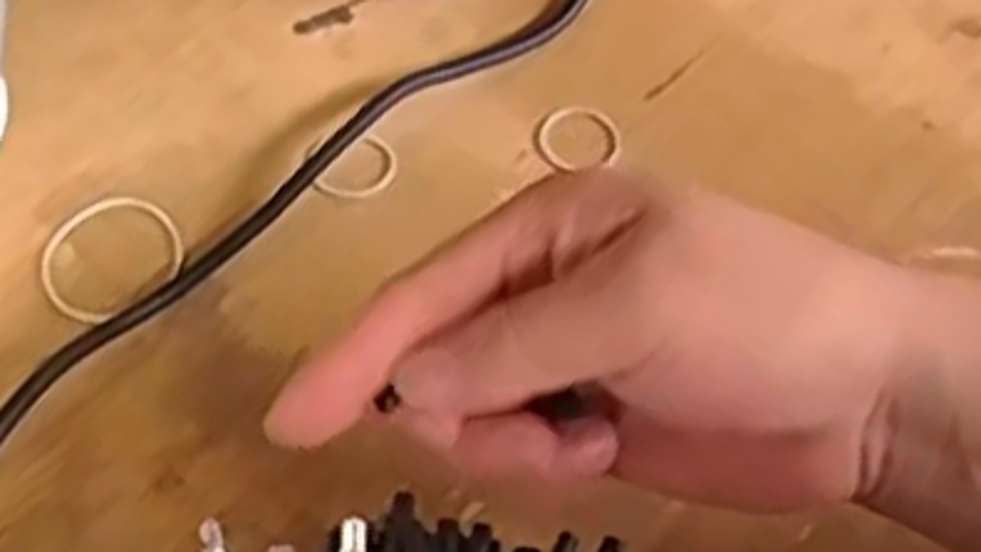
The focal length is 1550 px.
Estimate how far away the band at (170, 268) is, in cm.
50.0
